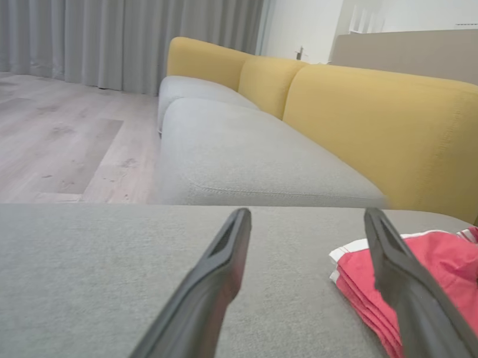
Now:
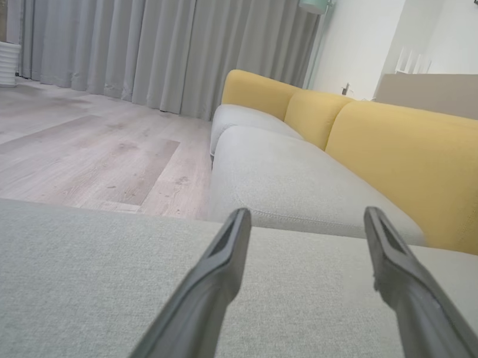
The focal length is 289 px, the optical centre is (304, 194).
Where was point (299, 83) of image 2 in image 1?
[251, 49]
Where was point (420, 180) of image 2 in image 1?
[378, 143]
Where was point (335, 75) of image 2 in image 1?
[288, 39]
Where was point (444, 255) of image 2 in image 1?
[404, 215]
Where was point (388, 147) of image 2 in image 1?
[345, 111]
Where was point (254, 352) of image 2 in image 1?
hidden
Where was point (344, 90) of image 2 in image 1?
[298, 55]
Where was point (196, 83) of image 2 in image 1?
[136, 55]
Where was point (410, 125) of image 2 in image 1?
[366, 86]
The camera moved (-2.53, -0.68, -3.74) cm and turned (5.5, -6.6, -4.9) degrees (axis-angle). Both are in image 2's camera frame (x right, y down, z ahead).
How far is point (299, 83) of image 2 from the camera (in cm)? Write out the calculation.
Match in image 1: (251, 49)
Lens distortion: small
With the camera's turn undone = (251, 49) rotated by (-5.5, 6.6, 4.9) degrees = (297, 81)
Shift in x = 297 - 299 = -2 px, too small to triangulate
Estimated depth ≈ 361.5 cm
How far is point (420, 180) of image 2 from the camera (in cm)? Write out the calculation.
Match in image 1: (378, 143)
Lens distortion: small
With the camera's turn undone = (378, 143) rotated by (-5.5, 6.6, 4.9) degrees = (417, 178)
Shift in x = 417 - 420 = -3 px, too small to triangulate
Estimated depth ≈ 92.4 cm
